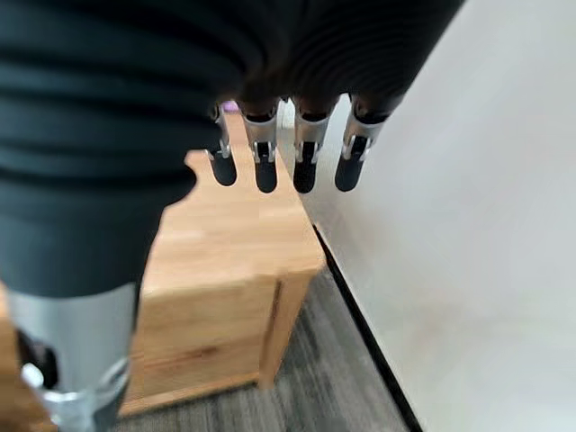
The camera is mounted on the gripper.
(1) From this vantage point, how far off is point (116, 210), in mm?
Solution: 46 millimeters
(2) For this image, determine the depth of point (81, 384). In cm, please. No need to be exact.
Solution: 6 centimeters
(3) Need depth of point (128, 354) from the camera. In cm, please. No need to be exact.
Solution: 6 centimeters
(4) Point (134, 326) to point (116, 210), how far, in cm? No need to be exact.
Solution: 3 centimeters
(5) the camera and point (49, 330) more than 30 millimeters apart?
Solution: Yes
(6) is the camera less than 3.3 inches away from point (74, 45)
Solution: Yes
